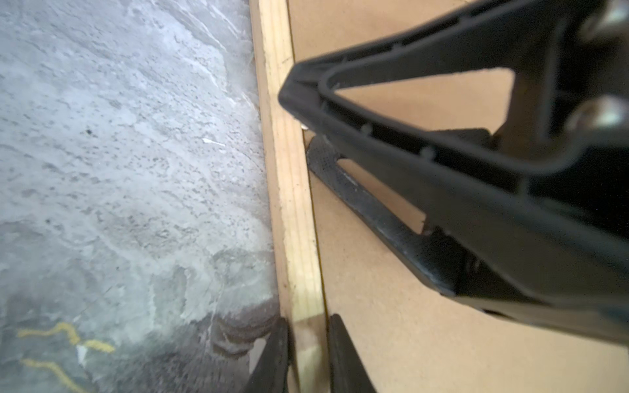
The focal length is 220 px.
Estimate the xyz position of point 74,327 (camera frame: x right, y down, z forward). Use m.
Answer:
(-0.084, 0.042, 0.079)

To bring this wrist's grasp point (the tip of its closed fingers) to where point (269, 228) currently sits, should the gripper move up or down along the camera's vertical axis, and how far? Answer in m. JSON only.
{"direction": "up", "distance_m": 0.039}

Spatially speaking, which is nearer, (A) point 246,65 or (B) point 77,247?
(B) point 77,247

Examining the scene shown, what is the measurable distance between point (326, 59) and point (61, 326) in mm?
124

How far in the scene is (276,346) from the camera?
0.08 m

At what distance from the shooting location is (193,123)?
0.10 metres

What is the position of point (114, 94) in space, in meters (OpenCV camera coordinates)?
(-0.083, -0.043, 0.095)

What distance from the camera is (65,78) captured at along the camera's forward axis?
8.9 cm

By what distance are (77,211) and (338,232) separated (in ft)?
0.36

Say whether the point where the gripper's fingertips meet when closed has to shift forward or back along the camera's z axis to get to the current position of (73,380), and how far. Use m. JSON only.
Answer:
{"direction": "back", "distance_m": 0.018}

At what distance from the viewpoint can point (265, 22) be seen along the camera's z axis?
0.10 m

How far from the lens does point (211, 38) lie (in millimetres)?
114

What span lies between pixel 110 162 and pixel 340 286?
0.373ft

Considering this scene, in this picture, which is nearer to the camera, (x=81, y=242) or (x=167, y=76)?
(x=81, y=242)

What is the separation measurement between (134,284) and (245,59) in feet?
0.37

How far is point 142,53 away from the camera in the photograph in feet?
0.33

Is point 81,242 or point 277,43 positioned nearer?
point 81,242

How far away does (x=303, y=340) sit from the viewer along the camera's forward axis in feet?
0.28

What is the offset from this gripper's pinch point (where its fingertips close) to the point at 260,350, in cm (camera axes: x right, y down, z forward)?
(-2.1, 1.1, 0.5)

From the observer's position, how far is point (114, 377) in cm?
8.1

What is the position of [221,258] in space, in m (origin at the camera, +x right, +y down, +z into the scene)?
(-0.039, 0.024, 0.100)

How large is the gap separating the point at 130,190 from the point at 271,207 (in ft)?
0.19

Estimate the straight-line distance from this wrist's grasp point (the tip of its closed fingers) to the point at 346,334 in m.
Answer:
0.02

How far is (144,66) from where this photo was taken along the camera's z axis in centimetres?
10.1

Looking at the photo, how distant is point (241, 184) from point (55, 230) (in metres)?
0.07
